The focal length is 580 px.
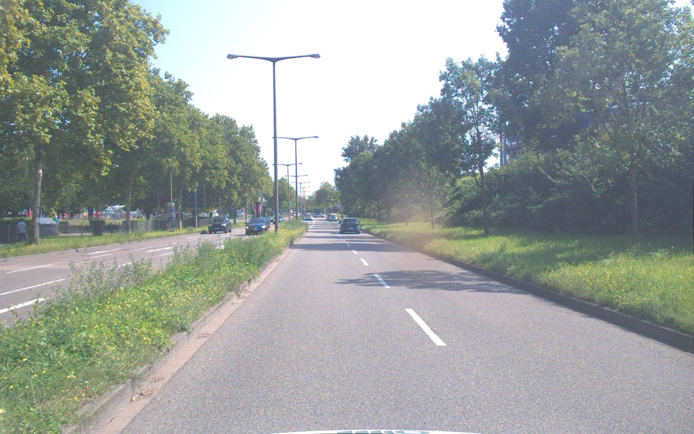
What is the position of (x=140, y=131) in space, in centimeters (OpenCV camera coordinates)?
(-1037, -381, 2854)

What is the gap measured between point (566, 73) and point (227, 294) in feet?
37.8

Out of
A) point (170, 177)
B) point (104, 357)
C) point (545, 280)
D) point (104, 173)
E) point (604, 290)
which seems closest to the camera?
point (104, 357)

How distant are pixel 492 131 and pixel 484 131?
124 centimetres

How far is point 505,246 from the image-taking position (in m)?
23.1

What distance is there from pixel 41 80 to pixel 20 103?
6.68 feet

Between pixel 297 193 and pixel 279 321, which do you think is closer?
pixel 279 321

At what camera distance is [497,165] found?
48.3 metres

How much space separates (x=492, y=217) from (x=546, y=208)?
10.9 meters

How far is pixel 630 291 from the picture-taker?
9403 millimetres

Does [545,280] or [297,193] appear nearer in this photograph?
[545,280]

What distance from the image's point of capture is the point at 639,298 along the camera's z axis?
888 centimetres

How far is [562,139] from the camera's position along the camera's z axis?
33.3 m

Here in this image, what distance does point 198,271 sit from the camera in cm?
1178

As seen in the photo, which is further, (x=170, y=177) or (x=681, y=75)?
(x=170, y=177)

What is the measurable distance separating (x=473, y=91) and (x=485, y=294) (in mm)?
19588

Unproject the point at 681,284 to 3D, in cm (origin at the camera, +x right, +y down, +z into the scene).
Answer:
(511, 105, 908)

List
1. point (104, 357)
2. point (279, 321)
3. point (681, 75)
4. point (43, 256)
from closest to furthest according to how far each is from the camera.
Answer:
point (104, 357) < point (279, 321) < point (681, 75) < point (43, 256)

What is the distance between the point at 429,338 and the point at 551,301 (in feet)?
15.0

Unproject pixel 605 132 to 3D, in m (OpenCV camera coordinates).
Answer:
(7.78, -2.36, 17.98)

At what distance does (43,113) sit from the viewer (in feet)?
78.5

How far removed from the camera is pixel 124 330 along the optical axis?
6.45m

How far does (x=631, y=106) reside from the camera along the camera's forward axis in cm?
1639
